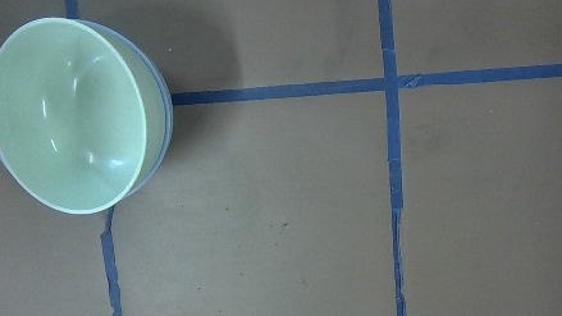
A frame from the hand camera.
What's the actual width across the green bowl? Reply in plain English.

The real width of the green bowl is roughly 13.5 centimetres.

